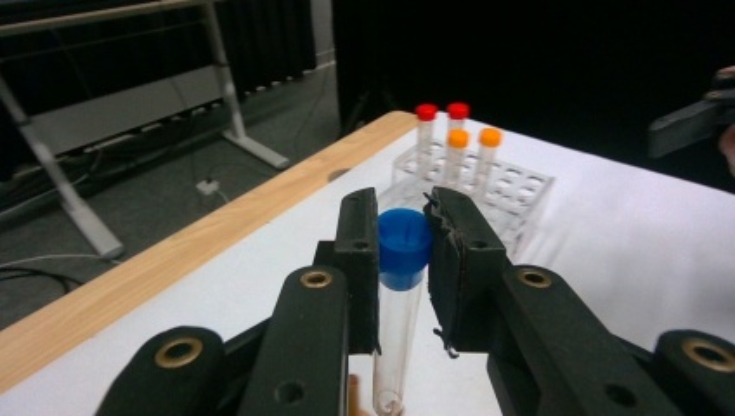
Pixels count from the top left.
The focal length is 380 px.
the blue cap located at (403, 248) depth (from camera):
0.3 feet
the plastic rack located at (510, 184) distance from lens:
1.3 feet
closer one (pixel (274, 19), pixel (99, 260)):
Pixel (99, 260)
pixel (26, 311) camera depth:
3.7 feet
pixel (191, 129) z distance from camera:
6.6 feet
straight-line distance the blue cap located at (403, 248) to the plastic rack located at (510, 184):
1.1 feet
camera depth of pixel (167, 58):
6.0 feet
